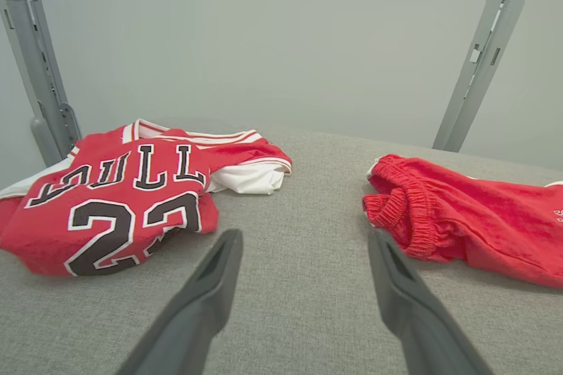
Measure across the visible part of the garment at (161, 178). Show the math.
True size ≈ 27.2 cm
Edge pixels: (2, 248), (260, 135)
Size in pixels = √((260 - 2)² + (248 - 135)²) = 282 px
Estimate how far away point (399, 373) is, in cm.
20.4
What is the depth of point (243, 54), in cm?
72.3
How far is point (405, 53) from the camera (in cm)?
69.0
